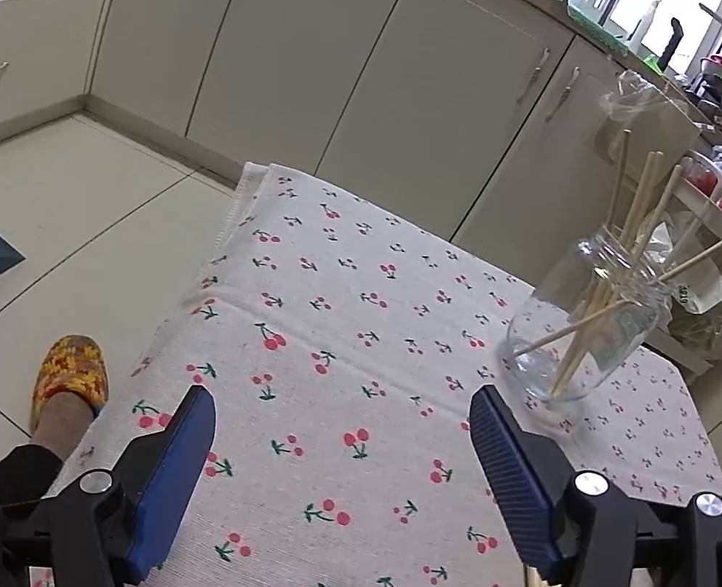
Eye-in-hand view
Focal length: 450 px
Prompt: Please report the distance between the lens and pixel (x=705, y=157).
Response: It's roughly 70.3 cm from the lens.

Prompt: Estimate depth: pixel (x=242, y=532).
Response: Somewhere near 14.4 cm.

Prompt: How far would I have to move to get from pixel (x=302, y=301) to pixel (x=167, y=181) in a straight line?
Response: That's roughly 94.6 cm.

